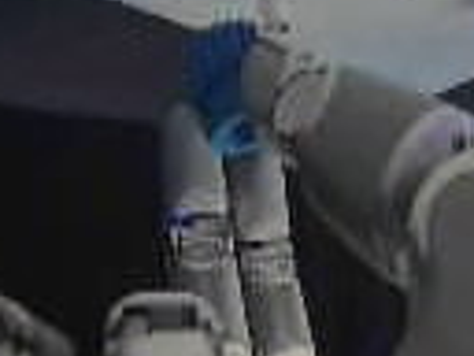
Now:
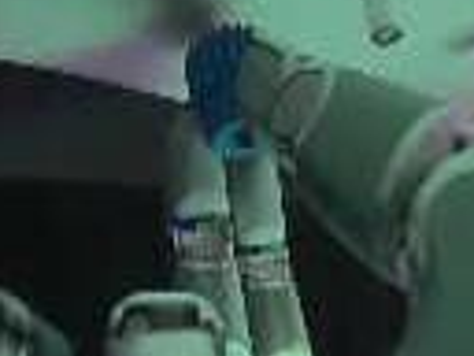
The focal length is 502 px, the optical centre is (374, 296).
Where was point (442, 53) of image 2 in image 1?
[450, 7]
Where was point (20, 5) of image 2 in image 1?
out of view
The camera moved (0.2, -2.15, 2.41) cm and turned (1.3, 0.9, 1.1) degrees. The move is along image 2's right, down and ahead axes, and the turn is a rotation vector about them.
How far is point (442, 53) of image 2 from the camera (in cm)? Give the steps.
Match in image 1: (450, 7)
Lens distortion: too large to triangulate
Depth by eye ≈ 17.2 cm
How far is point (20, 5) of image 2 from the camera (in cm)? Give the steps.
Match in image 1: out of view, so can't triangulate
Depth by eye ≈ 8.5 cm
